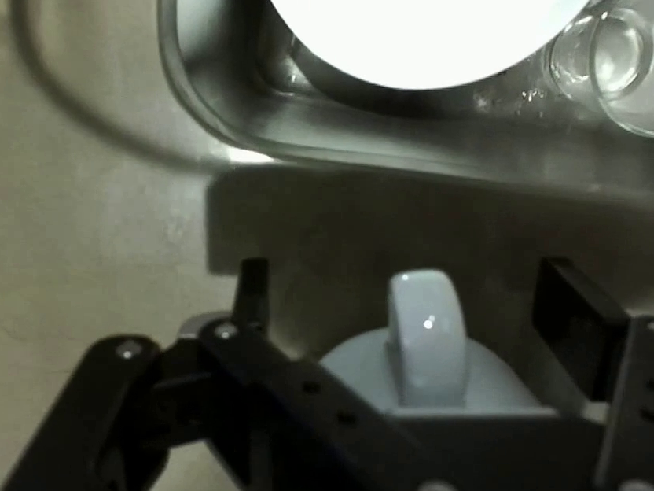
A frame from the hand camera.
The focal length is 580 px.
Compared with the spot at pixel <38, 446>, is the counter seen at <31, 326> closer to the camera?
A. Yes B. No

B. No

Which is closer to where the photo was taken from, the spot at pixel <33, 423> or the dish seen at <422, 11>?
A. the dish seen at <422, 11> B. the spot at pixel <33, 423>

B. the spot at pixel <33, 423>

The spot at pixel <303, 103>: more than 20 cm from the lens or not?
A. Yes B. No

A. Yes

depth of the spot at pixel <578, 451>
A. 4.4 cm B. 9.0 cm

B. 9.0 cm

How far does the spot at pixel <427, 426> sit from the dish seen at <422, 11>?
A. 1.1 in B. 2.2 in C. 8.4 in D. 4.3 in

C. 8.4 in

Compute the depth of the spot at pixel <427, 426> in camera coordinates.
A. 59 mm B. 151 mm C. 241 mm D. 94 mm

D. 94 mm

